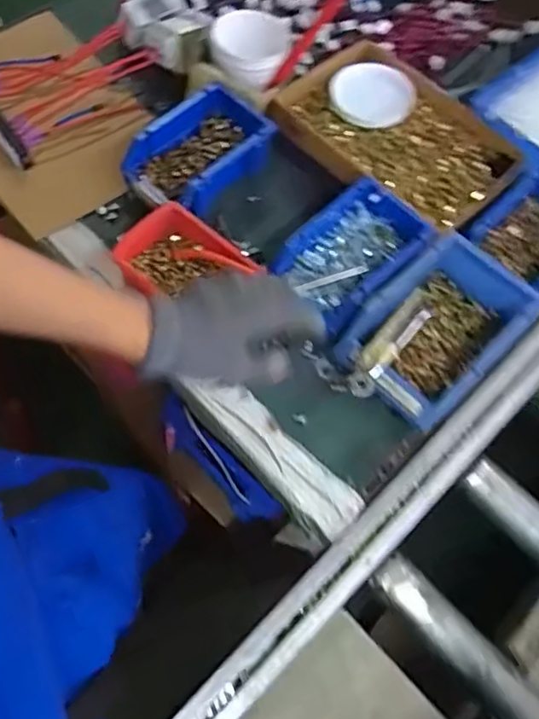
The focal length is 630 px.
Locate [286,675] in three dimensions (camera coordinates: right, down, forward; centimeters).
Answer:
(1.3, 28.3, 59.6)

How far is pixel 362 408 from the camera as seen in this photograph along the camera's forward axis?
0.694 metres

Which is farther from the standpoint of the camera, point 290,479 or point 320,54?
point 320,54

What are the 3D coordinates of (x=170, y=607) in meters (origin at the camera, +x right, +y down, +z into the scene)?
(-0.177, 0.429, 1.120)

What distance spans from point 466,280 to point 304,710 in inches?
18.02

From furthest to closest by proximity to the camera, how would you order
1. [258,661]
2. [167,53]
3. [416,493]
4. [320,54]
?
1. [320,54]
2. [167,53]
3. [416,493]
4. [258,661]

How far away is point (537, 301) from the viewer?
0.666 m

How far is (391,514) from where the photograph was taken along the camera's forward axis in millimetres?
667

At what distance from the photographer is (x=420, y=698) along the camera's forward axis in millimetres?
591

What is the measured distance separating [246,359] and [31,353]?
0.628m

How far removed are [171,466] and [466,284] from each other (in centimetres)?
52.7

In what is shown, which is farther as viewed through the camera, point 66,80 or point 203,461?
point 203,461

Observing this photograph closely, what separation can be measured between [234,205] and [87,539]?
1.389 feet

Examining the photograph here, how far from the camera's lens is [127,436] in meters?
1.049

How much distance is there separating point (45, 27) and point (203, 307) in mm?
610

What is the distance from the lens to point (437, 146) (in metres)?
0.784

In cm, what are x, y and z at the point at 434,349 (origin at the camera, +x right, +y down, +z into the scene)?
(17.2, -1.4, 69.3)

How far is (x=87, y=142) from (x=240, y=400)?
1.259 feet

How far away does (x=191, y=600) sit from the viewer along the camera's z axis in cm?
111.9

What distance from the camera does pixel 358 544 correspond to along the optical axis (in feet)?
2.122

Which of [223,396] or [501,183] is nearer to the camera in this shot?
[223,396]

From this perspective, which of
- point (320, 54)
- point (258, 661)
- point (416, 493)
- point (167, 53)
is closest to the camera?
point (258, 661)

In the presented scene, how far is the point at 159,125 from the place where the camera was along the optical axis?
2.315 ft
